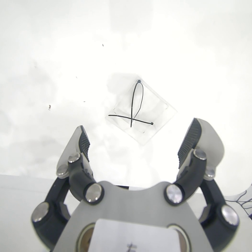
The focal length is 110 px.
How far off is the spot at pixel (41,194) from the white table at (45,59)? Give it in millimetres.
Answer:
The distance is about 1773 mm.
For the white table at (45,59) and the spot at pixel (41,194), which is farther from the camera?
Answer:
It would be the spot at pixel (41,194).
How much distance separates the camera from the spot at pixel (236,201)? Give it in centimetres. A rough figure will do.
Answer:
122 cm, roughly.
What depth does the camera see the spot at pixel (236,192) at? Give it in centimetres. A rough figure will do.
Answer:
Looks like 28 cm.
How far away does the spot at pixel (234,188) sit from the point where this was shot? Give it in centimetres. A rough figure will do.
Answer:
Close to 28 cm.
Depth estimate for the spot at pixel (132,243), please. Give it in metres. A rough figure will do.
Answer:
Looks like 0.05 m.
